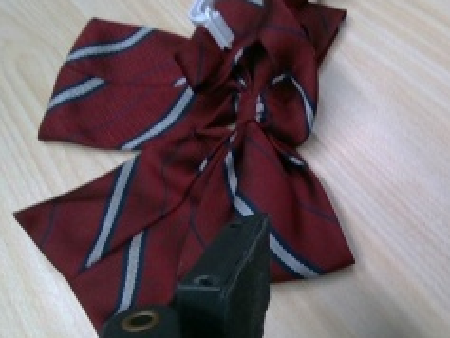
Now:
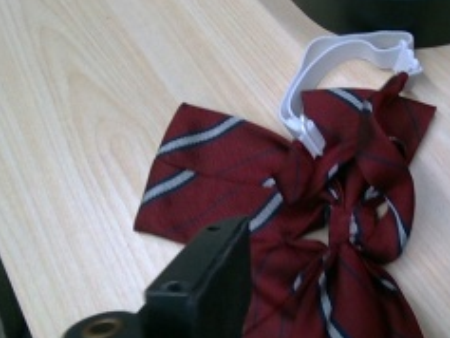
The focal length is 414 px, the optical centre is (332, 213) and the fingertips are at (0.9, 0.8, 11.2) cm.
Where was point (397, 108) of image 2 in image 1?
[308, 11]
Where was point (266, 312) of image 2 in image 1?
[176, 202]
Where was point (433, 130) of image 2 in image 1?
[344, 31]
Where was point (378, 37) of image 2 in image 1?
out of view
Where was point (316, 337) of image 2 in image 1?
[221, 211]
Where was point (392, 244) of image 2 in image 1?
[299, 122]
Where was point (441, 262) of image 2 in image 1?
[351, 145]
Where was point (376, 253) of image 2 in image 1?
[284, 131]
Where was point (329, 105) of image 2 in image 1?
[241, 10]
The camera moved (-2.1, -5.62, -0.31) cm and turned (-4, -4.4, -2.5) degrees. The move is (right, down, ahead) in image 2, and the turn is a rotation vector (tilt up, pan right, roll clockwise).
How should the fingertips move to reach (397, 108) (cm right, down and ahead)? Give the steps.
Same point in image 1: (308, 11)
Lens distortion: small
Corrected for the turn = (308, 11) rotated by (4, 4.4, 2.5) degrees = (349, -26)
Parallax in y = -26 - 108 = -134 px
Pixels from centre = -26 - 213 = -239 px
Depth = (focal length * move down - pixels from centre * move ahead) / parallax = (414 * (-5.62) - (-239) * (-0.31)) / (-134) = (-2326.68 - 74.09) / (-134) = -2400.77 / (-134) = 17.9 cm
Right of the camera = (x - centre x) * depth / focal length = (397 - 332) * 17.9 / 414 = 2.8 cm
Down from the camera = (y - centre y) * depth / focal length = (108 - 213) * 17.9 / 414 = -4.5 cm
Offset = (right, down, depth) - fingertips = (2.8, -4.5, 17.9) - (0.9, 0.8, 11.2) = (1.9, -5.3, 6.7) cm
Between the fingers? no
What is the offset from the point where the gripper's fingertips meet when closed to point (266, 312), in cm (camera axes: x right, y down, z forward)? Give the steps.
Same point in image 1: (176, 202)
Lens distortion: small
Corrected for the turn = (176, 202) rotated by (4, 4.4, 2.5) degrees = (212, 168)
Parallax in y = 168 - 312 = -144 px
Pixels from centre = 168 - 213 = -45 px
Depth = (focal length * move down - pixels from centre * move ahead) / parallax = (414 * (-5.62) - (-45) * (-0.31)) / (-144) = (-2326.68 - 13.95) / (-144) = -2340.63 / (-144) = 16.3 cm
Right of the camera = (x - centre x) * depth / focal length = (266 - 332) * 16.3 / 414 = -2.6 cm
Down from the camera = (y - centre y) * depth / focal length = (312 - 213) * 16.3 / 414 = 3.9 cm
Offset = (right, down, depth) - fingertips = (-2.6, 3.9, 16.3) - (0.9, 0.8, 11.2) = (-3.5, 3.1, 5.1) cm
Between the fingers? no
